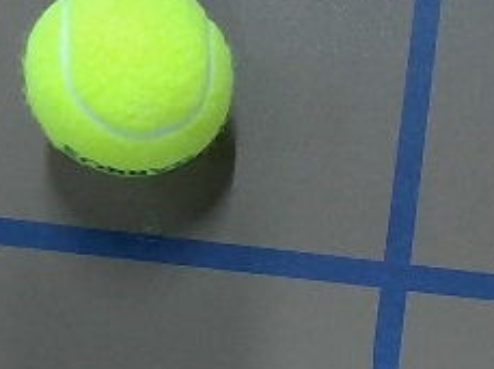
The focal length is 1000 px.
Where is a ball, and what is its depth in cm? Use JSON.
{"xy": [130, 61], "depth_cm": 31.3}
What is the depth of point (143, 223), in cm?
37.2
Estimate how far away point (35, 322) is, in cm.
36.8
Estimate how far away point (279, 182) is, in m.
0.376
